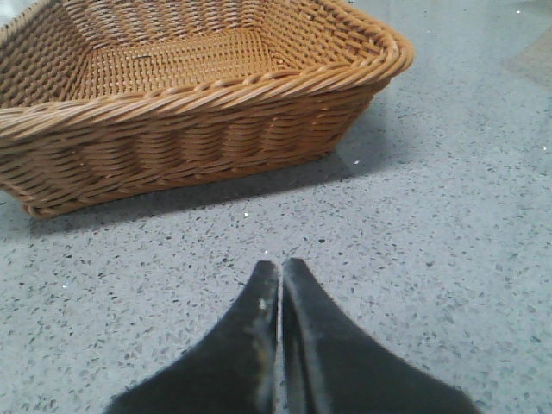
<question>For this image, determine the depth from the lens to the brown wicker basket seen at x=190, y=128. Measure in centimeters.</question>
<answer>19.8 cm</answer>
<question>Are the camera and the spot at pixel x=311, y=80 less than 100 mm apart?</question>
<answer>no</answer>
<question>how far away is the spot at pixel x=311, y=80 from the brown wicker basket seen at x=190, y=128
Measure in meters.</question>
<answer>0.060 m</answer>
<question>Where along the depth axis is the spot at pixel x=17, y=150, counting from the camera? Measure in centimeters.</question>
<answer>18.2 cm</answer>
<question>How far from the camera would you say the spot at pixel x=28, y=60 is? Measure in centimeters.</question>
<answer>30.5 cm</answer>
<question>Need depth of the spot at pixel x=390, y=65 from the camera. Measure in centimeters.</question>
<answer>19.5 cm</answer>
